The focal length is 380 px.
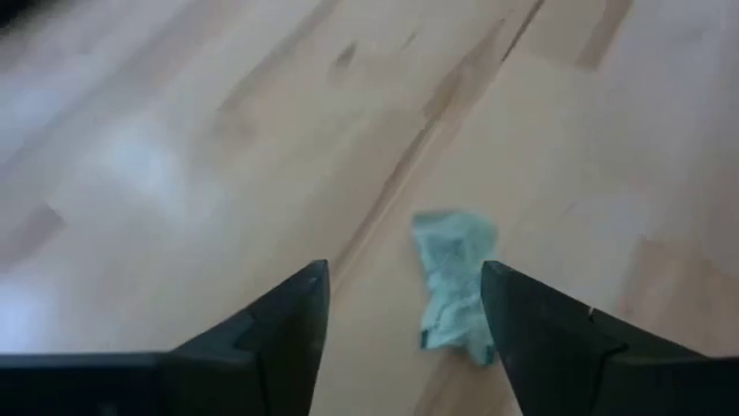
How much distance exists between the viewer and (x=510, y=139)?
17.6cm

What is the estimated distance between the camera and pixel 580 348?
0.064m

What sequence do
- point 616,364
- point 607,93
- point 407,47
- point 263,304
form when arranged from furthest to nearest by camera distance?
point 407,47 > point 607,93 > point 263,304 > point 616,364

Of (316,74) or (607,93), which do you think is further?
(316,74)

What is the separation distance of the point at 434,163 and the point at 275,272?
88 millimetres

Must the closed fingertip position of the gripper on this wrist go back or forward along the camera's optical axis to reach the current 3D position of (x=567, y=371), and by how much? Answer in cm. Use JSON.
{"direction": "back", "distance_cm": 4.2}

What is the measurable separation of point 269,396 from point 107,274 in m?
0.155

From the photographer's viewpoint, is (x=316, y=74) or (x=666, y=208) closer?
(x=666, y=208)

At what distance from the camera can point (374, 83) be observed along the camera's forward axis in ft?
0.678

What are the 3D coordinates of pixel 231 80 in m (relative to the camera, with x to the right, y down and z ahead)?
(-0.086, -0.079, 0.225)

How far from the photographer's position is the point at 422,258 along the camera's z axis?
0.156 metres

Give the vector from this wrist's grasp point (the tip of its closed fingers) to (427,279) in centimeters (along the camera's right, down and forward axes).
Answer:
(1.2, 0.8, 4.2)

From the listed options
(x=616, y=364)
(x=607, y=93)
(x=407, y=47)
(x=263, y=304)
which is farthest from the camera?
(x=407, y=47)

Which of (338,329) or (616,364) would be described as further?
(338,329)

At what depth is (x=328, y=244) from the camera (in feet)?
0.541

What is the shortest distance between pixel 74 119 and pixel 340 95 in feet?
0.555

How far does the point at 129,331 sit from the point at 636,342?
0.181 m

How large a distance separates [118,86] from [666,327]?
1.029 feet

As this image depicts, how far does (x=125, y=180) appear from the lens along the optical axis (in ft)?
0.657

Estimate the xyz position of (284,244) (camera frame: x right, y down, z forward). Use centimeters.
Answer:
(-4.0, 1.5, 16.8)

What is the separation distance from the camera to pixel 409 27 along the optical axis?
224 millimetres

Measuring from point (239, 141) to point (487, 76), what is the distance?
13.7 centimetres

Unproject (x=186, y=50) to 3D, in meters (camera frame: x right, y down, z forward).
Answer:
(-0.124, -0.107, 0.246)

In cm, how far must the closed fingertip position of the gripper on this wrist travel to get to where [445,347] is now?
4.6

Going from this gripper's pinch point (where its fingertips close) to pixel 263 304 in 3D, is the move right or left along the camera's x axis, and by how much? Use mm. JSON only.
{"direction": "left", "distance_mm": 32}

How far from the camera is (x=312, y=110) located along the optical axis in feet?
0.670

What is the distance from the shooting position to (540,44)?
7.96 inches
